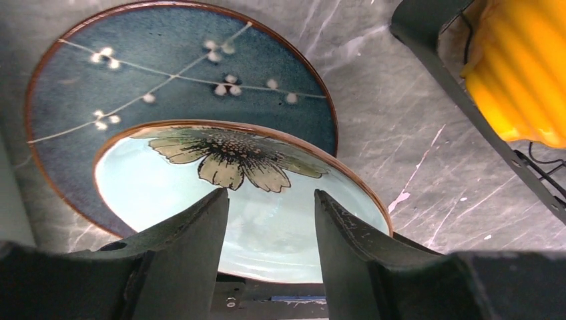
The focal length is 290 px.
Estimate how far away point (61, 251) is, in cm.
28.3
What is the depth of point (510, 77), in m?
0.146
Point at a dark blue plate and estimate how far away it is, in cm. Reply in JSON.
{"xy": [161, 60], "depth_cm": 17.4}
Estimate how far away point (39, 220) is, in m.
0.256
